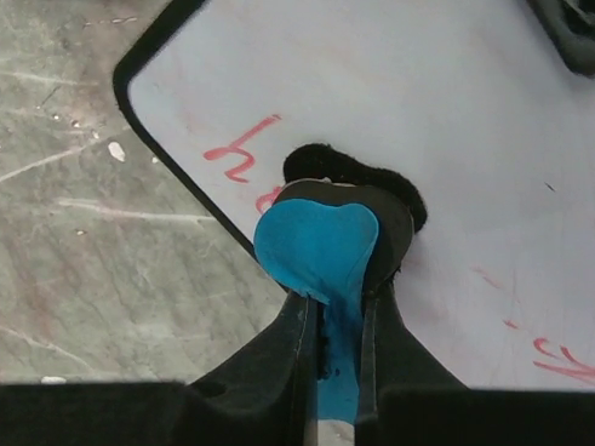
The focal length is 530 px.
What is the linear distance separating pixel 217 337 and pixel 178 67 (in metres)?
0.136

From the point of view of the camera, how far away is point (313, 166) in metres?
0.142

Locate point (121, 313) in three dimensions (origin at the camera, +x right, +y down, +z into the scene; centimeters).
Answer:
(-7.5, 3.9, 24.0)

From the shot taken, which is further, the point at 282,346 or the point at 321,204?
the point at 321,204

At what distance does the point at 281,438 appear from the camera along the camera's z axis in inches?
2.87

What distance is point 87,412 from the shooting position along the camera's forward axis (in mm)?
36

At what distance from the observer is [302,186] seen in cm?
12.8

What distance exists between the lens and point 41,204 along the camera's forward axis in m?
0.233

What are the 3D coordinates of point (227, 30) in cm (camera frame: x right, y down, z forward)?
(-1.5, -4.4, 12.3)

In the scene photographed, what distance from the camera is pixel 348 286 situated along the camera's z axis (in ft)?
0.391

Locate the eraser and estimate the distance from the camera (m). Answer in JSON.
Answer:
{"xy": [319, 249], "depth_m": 0.121}

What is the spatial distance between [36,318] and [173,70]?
0.488 feet

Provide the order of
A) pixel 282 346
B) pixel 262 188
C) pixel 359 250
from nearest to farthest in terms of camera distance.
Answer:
1. pixel 282 346
2. pixel 359 250
3. pixel 262 188

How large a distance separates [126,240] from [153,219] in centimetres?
1.4

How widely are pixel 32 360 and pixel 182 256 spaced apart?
0.261 ft

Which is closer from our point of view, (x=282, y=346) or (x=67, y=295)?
(x=282, y=346)

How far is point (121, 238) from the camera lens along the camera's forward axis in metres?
0.235

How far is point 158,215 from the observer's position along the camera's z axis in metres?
0.233
